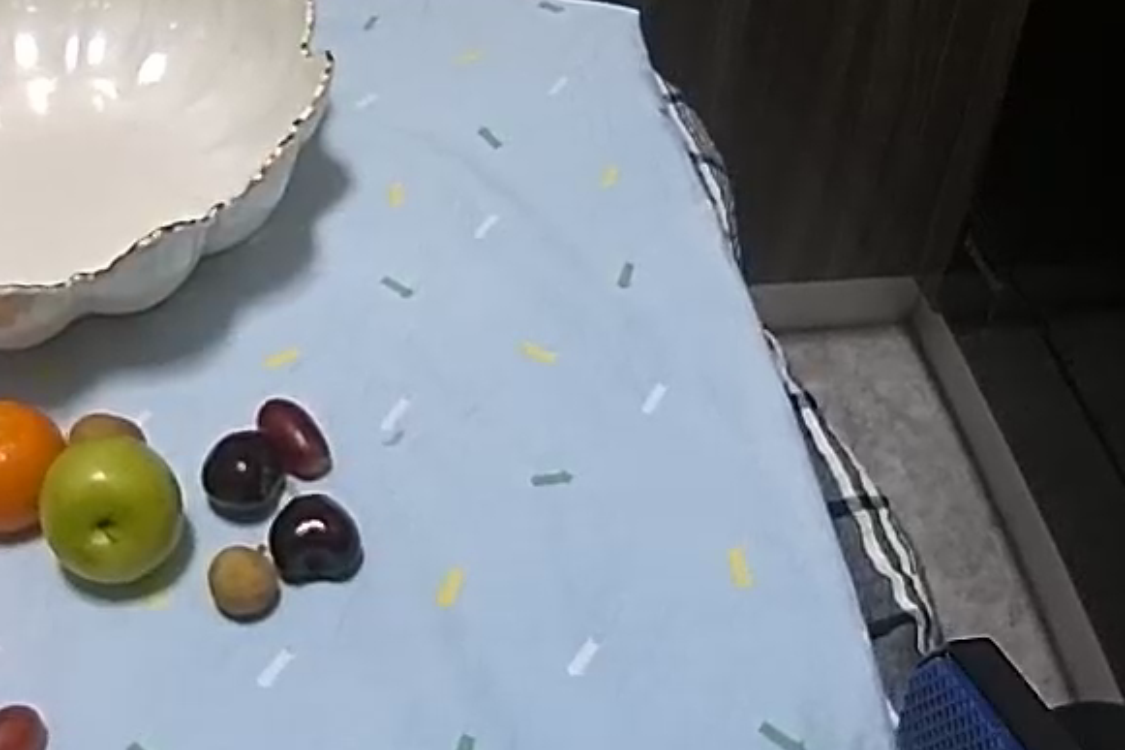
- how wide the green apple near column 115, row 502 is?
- It measures about 46mm.
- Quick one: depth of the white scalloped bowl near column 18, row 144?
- The depth is 563mm.
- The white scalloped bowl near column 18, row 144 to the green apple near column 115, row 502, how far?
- Close to 264mm.
